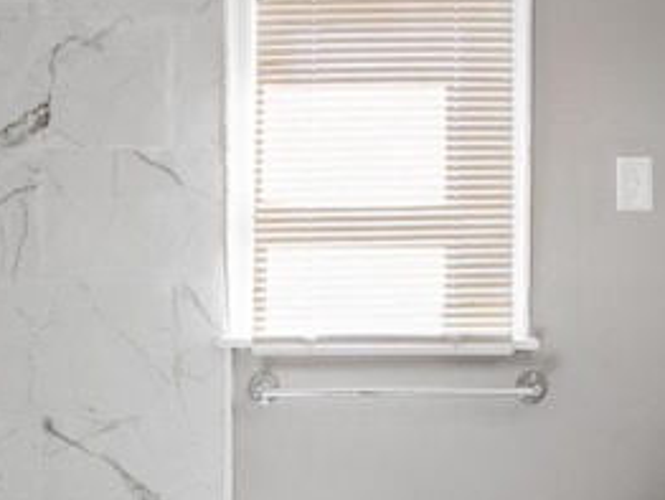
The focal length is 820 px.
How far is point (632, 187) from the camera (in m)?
1.754
